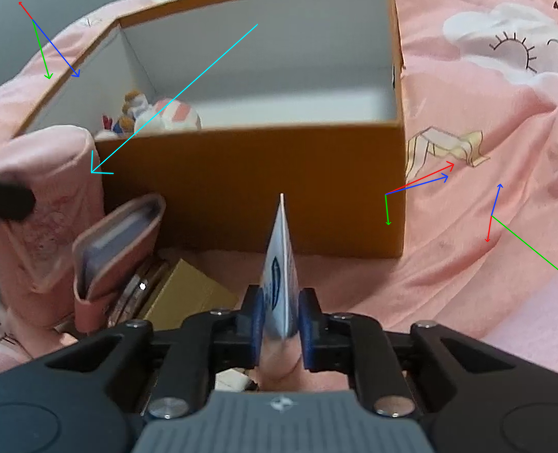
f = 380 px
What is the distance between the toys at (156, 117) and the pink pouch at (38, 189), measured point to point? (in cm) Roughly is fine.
approximately 16 centimeters

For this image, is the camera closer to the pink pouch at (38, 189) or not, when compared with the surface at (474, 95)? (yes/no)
yes

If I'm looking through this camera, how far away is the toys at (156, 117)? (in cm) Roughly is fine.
approximately 30 centimeters

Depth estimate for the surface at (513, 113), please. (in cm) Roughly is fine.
approximately 28 centimeters

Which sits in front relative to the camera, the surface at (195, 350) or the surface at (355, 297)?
the surface at (195, 350)

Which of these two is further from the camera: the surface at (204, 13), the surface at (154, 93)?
the surface at (154, 93)

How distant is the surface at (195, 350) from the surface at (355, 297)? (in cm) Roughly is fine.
approximately 17 centimeters

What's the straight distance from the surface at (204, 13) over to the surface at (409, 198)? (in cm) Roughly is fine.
approximately 27 centimeters

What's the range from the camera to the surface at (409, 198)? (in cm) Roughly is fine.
approximately 27 centimeters

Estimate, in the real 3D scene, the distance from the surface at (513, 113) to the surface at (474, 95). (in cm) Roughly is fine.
approximately 4 centimeters

